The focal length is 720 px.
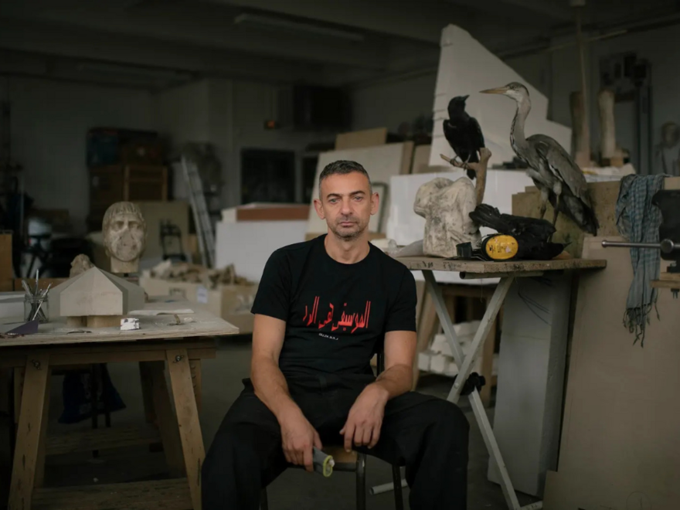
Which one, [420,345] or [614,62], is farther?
[614,62]

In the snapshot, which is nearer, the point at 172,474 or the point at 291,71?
the point at 172,474

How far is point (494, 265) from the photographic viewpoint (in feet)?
7.63

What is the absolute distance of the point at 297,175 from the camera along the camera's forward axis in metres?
11.2

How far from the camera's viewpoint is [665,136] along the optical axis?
22.5ft

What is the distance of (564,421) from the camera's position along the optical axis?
276 centimetres

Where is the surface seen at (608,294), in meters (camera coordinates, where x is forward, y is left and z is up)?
(2.70, -1.01, -0.15)

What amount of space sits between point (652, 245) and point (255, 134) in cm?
933

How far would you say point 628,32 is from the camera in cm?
699

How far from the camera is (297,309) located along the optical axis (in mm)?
2131

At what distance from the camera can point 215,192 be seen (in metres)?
10.0

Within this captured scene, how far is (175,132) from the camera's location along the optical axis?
36.3ft

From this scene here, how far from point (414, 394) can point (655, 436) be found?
1.01 meters

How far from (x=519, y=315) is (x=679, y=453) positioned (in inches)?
30.4

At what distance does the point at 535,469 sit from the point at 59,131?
31.7 feet

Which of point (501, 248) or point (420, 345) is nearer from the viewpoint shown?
point (501, 248)

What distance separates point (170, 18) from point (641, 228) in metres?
6.86

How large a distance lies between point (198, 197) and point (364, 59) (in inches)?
114

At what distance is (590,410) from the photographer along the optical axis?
8.80 ft

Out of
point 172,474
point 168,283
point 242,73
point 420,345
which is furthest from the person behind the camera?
point 242,73

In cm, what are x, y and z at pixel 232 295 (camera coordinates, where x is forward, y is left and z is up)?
(602, 90, -34)

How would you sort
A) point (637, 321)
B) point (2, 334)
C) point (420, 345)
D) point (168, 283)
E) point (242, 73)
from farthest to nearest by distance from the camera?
point (242, 73) > point (168, 283) > point (420, 345) > point (637, 321) > point (2, 334)

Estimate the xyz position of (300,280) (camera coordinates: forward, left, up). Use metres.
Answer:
(2.15, 0.12, -0.08)
